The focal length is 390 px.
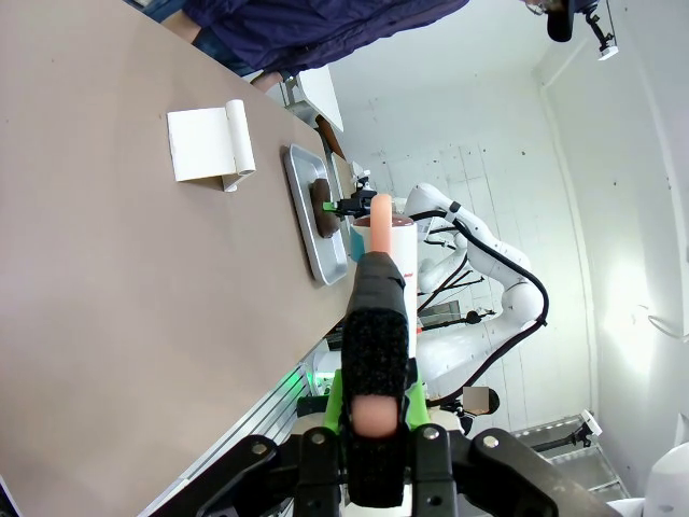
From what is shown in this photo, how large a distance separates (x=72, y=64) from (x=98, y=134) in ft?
0.292

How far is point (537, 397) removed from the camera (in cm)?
368.5

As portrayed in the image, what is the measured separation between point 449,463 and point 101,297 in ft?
1.162

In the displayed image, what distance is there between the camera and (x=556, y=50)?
2.679 meters

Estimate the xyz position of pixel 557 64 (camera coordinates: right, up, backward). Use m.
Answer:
(1.848, 1.746, -2.747)

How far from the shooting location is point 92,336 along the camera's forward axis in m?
0.303

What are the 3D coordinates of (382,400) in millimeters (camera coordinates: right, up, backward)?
(10, -36, -100)

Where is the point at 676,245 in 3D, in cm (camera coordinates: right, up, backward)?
(198.6, 11.5, -173.7)

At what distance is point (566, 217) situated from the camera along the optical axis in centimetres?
343.1

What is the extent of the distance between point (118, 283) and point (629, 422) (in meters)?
3.736

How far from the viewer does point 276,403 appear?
881 millimetres

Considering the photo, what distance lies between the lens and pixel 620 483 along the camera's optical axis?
7.925ft

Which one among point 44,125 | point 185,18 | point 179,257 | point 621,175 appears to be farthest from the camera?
point 621,175

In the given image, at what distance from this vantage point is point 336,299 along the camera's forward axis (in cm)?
107.7

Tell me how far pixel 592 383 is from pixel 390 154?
3244 millimetres

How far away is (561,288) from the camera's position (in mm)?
3515

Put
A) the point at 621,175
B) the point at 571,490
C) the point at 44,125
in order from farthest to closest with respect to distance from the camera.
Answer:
the point at 621,175 > the point at 44,125 > the point at 571,490

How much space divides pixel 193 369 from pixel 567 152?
12.330 ft

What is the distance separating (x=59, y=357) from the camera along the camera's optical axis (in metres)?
0.261

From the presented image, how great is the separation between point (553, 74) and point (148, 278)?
3.698 meters

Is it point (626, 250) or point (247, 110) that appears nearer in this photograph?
point (247, 110)

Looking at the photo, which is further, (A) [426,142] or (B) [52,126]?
(A) [426,142]
